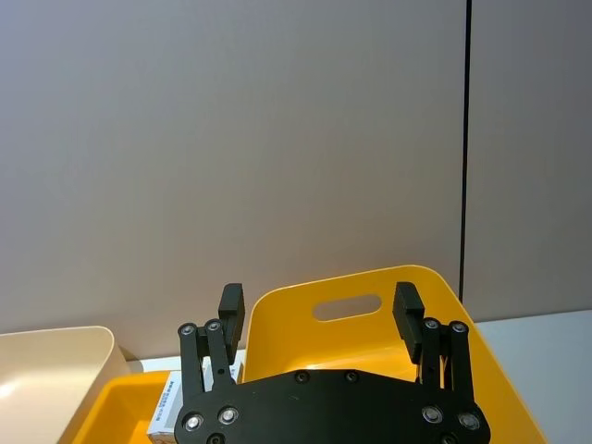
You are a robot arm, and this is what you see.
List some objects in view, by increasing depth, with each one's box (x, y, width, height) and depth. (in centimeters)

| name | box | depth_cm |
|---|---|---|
| white cardboard box | [147, 356, 95, 88] | 30.0 |
| yellow plastic bin | [73, 372, 96, 72] | 40.0 |
| yellow plastic bin | [243, 265, 303, 179] | 42.3 |
| beige plastic bin | [0, 327, 129, 117] | 50.7 |

